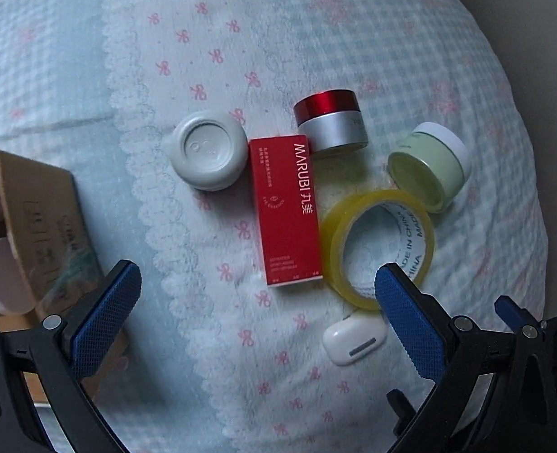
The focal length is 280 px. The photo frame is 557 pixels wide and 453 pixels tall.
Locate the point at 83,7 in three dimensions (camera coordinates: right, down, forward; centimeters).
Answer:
(-21.0, -22.9, 17.2)

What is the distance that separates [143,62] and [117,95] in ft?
0.127

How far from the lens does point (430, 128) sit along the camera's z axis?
0.640 feet

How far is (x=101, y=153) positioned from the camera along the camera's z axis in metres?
0.198

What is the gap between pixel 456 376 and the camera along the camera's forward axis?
0.053 meters

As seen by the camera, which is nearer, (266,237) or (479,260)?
(266,237)

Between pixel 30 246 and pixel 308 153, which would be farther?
pixel 308 153

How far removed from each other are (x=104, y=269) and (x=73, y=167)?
0.095 metres

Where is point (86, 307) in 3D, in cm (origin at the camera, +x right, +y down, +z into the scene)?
(-6.2, 2.9, 7.3)

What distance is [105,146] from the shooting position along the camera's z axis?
7.79 inches

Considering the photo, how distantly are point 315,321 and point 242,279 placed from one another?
0.075m

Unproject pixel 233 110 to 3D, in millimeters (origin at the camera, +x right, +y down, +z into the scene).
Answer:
(-37, -95, 213)

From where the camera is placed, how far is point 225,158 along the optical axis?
0.174 m

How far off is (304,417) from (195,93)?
32.3 cm

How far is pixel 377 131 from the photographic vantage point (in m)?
0.234

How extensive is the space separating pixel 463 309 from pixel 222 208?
28.0cm

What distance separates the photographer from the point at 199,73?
0.205m

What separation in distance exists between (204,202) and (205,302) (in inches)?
3.32

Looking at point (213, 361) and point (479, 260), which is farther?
point (479, 260)

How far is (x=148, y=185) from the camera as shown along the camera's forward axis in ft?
0.684

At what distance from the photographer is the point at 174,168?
17.2 cm
